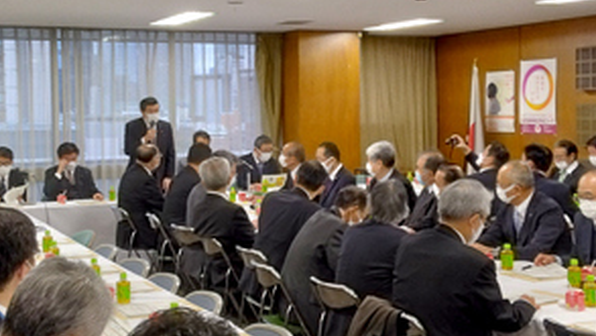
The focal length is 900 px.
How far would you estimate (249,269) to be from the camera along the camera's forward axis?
243 inches

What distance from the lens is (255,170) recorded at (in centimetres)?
1135

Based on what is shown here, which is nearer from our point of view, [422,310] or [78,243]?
[422,310]

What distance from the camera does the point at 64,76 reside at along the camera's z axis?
1185 cm

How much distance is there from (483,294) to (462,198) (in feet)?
1.50

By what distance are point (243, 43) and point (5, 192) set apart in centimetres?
430

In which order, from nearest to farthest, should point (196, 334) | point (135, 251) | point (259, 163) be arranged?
point (196, 334), point (135, 251), point (259, 163)

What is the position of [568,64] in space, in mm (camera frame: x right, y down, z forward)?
(3470, -1325, 11910)

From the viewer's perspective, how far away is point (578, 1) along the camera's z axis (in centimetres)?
978

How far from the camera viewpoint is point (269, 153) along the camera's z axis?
1127 cm

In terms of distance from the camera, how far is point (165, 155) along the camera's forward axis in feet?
33.7

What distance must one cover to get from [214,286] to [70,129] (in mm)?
5640

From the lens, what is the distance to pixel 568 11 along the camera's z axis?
1087cm

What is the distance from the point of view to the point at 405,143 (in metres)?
14.0

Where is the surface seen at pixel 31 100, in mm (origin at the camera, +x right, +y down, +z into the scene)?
(-3481, -877, 11687)

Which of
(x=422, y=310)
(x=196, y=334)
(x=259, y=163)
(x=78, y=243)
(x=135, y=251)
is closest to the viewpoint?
(x=196, y=334)

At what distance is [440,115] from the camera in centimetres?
1437

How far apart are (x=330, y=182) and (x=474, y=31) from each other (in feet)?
18.2

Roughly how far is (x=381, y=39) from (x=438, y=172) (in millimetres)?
6527

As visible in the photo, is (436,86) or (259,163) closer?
(259,163)

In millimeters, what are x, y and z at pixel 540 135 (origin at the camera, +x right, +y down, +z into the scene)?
(3243, -429, 12365)

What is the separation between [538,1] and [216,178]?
4556 mm

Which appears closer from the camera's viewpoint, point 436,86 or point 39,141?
point 39,141
